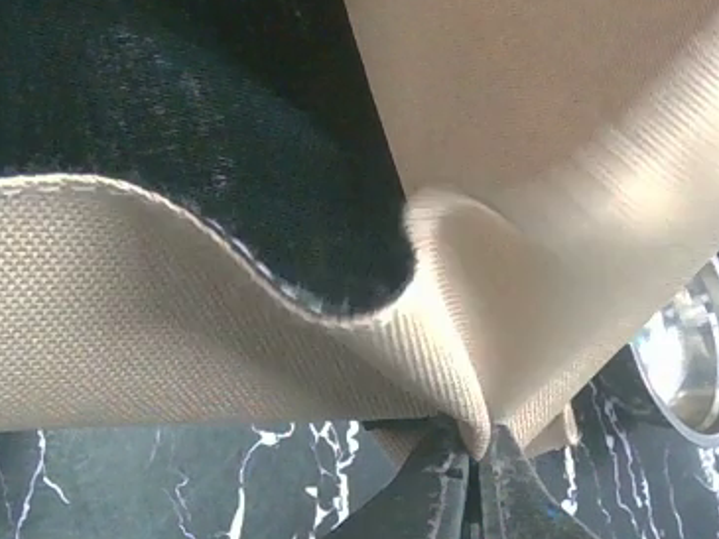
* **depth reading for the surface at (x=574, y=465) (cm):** 41.0
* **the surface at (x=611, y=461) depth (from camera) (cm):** 43.1
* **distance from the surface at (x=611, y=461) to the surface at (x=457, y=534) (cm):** 36.2
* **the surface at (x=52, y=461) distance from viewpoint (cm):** 25.7
